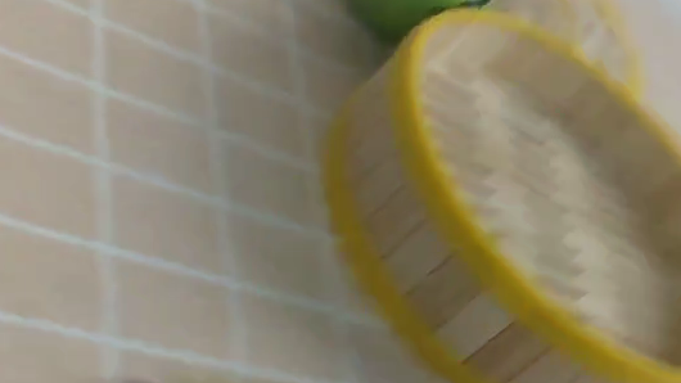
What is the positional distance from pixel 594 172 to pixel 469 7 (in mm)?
113

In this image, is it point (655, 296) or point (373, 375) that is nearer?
point (373, 375)

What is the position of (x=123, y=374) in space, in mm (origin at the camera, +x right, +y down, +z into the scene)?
(-74, 63, 408)

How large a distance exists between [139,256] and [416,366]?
0.409 ft

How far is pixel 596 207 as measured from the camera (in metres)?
0.598

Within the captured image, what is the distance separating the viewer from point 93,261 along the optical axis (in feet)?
1.410

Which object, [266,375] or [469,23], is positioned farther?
[469,23]

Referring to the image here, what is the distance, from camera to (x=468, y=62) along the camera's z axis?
60.1 cm

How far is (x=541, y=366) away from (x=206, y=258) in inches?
5.47

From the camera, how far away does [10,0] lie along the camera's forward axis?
1.594ft

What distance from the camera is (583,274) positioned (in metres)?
0.549

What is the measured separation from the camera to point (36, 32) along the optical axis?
0.483 meters

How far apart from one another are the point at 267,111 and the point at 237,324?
0.122m

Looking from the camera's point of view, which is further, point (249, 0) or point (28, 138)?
point (249, 0)

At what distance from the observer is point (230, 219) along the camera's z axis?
481mm

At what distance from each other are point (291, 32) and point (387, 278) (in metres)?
0.159

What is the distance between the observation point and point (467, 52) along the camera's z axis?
0.593 metres

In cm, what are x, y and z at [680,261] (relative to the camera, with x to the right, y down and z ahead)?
(17.6, 3.6, 58.9)

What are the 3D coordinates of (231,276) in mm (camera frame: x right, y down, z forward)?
(-42, 34, 462)

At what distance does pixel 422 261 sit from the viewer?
1.521ft

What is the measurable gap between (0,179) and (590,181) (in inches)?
12.11
